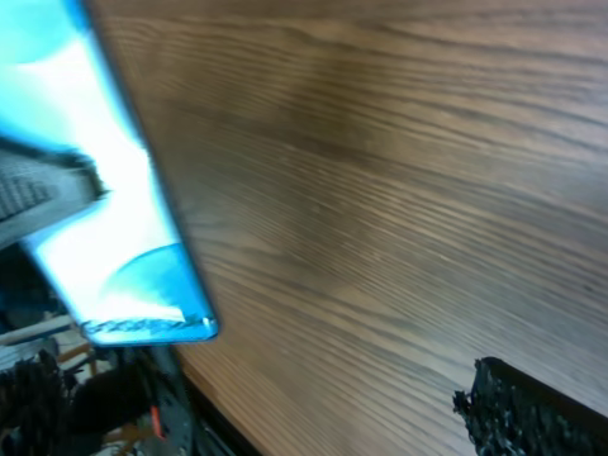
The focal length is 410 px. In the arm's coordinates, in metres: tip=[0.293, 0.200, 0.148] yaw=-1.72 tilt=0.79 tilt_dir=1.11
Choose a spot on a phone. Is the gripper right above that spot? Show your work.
Phone: pixel (6, 61)
Where the gripper would land: (494, 249)
Gap right in the picture ≈ -0.103 m
Gap up in the picture ≈ 0.079 m
Picture right, in the arm's axes = (cos(yaw), sin(yaw)) = (cos(-1.72), sin(-1.72)) = (-0.149, -0.989)
Picture up, in the arm's axes = (-sin(yaw), cos(yaw)) = (0.989, -0.149)
Move = gap right × picture right + gap up × picture up = -0.103 × (-0.149, -0.989) + 0.079 × (0.989, -0.149) = (0.093, 0.090) m
New position = tip + move = (0.293, 0.200) + (0.093, 0.090) = (0.386, 0.290) m
Distance to move = √(0.093² + 0.090²) = 0.129 m
Lined up (within 0.02 m)? 0.129 ≥ 0.02, so no
